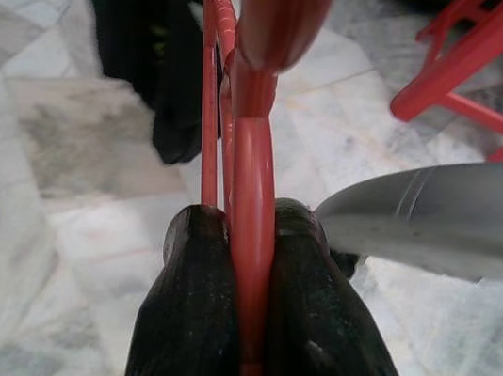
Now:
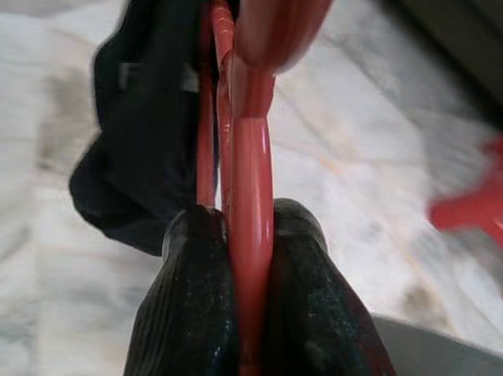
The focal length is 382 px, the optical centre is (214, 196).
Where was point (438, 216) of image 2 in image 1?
[400, 110]
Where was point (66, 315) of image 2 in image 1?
[116, 309]
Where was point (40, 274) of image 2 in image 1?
[80, 285]
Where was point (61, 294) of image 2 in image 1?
[105, 294]
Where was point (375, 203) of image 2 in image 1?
[342, 120]
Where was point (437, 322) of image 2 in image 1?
hidden
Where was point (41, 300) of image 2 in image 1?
[90, 305]
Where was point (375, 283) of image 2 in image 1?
hidden
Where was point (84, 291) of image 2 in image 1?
[123, 285]
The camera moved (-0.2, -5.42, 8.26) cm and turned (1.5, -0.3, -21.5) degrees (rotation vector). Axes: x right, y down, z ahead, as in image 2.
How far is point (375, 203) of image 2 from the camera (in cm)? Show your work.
In image 1: (342, 120)
Lens distortion: small
With the camera's turn undone = (342, 120) rotated by (-1.5, 0.3, 21.5) degrees = (361, 182)
Shift in y = 182 - 203 = -21 px
Pixels from centre = 182 - 196 = -14 px
Depth = (focal length * move down - pixels from centre * move ahead) / shift = (382 * (-5.42) - (-14) * 8.26) / (-21) = (-2070.44 - (-115.64)) / (-21) = -1954.8 / (-21) = 93.1 cm
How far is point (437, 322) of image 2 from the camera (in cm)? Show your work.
In image 1: hidden, so can't triangulate
Depth ≈ 85.8 cm
